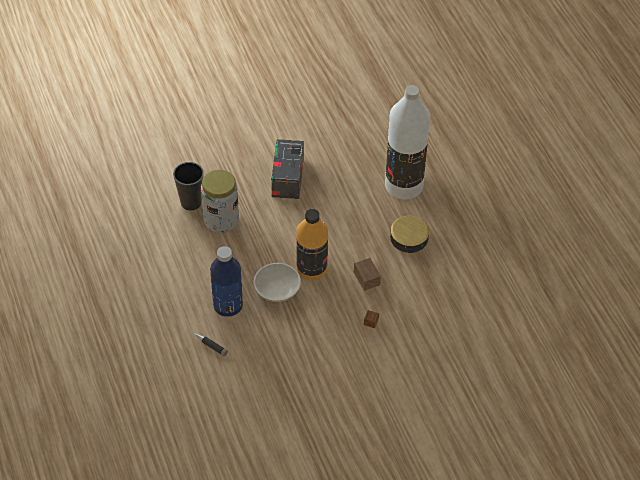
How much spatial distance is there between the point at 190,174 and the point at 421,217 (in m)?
0.53

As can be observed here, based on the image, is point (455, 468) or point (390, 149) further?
point (390, 149)

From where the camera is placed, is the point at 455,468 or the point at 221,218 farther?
the point at 221,218

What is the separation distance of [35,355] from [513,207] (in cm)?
111.1

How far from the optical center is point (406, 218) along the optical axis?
3196 mm

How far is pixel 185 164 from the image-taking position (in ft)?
10.52

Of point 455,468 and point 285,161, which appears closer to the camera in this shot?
point 455,468

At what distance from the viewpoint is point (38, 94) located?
3467 mm

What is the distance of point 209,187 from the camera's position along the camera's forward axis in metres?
3.12

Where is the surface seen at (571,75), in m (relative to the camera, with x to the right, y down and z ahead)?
(0.616, -0.403, 3.523)

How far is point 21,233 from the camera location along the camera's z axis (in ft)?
10.51

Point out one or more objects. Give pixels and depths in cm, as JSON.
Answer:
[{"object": "block", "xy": [367, 274], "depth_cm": 310.2}, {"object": "bottle", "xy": [226, 283], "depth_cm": 297.6}]

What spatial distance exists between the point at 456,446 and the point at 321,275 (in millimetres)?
499

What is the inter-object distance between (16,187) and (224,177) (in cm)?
50.9

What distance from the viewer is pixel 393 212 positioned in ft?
10.67

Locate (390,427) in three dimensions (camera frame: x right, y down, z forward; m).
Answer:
(0.142, 0.379, 2.907)

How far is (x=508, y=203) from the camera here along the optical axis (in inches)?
128.78

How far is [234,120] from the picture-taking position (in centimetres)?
342.1
